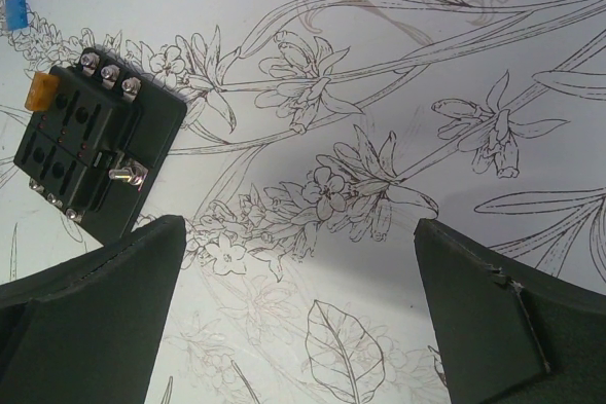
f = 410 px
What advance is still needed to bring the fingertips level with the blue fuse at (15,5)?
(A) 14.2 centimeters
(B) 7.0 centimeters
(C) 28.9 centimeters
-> (A)
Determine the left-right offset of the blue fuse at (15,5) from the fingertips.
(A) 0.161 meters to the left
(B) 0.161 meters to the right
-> (A)
